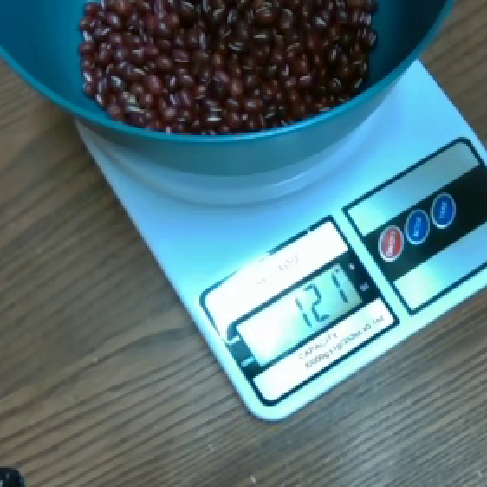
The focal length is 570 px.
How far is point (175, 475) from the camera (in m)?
0.239
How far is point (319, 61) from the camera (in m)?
0.225
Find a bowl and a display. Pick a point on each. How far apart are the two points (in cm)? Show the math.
Bowl: pixel (25, 18), depth ≈ 19.8 cm
Display: pixel (323, 300), depth ≈ 24.0 cm
Difference in the image plane ≈ 14.7 cm
Depth difference = 24.0 − 19.8 = 4.2 cm
Distance = √(difference in the image plane² + depth difference²) = √(14.7² + 4.2²) = 15.3 cm
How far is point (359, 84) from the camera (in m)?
0.229
